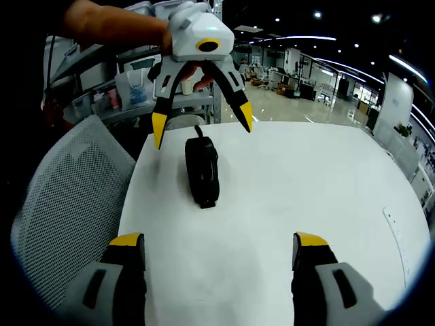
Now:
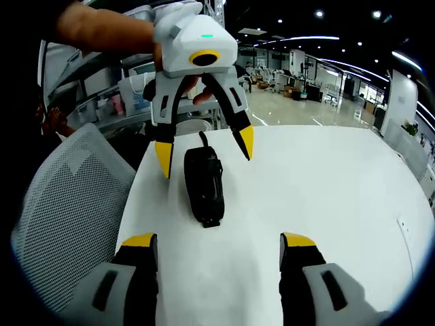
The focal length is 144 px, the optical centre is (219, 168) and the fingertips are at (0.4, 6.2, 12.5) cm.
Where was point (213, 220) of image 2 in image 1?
[209, 201]
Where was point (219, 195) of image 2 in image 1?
[215, 179]
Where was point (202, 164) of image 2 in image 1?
[200, 150]
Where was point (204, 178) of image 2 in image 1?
[203, 162]
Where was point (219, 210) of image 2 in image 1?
[215, 191]
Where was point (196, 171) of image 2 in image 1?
[195, 156]
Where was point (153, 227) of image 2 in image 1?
[154, 209]
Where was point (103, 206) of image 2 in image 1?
[105, 191]
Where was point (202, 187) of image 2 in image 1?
[201, 169]
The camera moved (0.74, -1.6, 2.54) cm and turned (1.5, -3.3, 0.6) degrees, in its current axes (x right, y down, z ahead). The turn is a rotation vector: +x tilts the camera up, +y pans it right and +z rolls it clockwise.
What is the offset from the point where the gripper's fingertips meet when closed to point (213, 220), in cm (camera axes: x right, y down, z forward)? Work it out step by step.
Same point in image 1: (209, 201)
Lens distortion: too large to triangulate
Depth ≈ 18.5 cm
Right of the camera ≈ -0.8 cm
Down from the camera ≈ 7.1 cm
From the fingertips = (right, down, depth) - fingertips = (-0.8, 7.1, 18.5) - (0.4, 6.2, 12.5) = (-1.2, 0.9, 6.0) cm
Between the fingers? no
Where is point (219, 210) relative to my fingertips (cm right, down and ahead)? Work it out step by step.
Same point in image 1: (215, 191)
Lens distortion: too large to triangulate
Depth ≈ 18.4 cm
Right of the camera ≈ -0.1 cm
Down from the camera ≈ 5.6 cm
From the fingertips = (right, down, depth) - fingertips = (-0.1, 5.6, 18.4) - (0.4, 6.2, 12.5) = (-0.5, -0.6, 5.9) cm
Between the fingers? no
